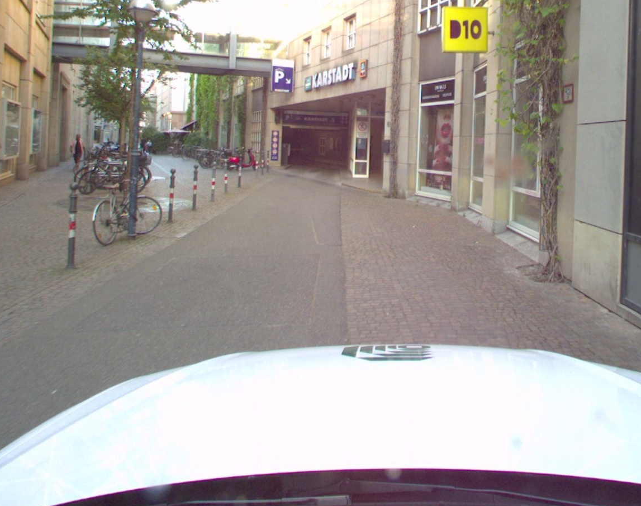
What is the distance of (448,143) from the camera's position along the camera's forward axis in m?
13.6

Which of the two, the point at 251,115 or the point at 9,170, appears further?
the point at 251,115

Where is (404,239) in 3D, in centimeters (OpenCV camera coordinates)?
(138, -22, 861)

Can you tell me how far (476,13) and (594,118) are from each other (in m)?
4.94

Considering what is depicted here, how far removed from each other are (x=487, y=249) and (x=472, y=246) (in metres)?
0.42

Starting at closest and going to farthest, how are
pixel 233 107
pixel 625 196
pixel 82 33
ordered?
pixel 625 196
pixel 82 33
pixel 233 107

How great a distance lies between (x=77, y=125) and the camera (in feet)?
145

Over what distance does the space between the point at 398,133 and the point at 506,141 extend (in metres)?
6.42

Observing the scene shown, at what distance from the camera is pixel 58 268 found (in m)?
7.22

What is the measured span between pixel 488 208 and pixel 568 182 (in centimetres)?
340

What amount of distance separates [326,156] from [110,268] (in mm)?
28614

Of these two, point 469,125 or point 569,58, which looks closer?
point 569,58

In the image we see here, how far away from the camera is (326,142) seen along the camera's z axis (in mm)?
35023

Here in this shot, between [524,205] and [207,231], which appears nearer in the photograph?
[524,205]

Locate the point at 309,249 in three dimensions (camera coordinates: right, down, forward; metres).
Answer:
(-0.10, -0.07, 8.03)

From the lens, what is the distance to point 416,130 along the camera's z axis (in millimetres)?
14791

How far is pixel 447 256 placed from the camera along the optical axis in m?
7.50

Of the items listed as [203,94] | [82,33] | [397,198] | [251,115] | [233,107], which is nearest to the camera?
[397,198]

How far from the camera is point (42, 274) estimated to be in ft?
22.8

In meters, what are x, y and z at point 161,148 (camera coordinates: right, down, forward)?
(-14.60, -9.85, 52.10)

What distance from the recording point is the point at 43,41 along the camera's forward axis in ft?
72.4

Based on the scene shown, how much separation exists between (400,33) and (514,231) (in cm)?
820

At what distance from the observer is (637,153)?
4269 millimetres
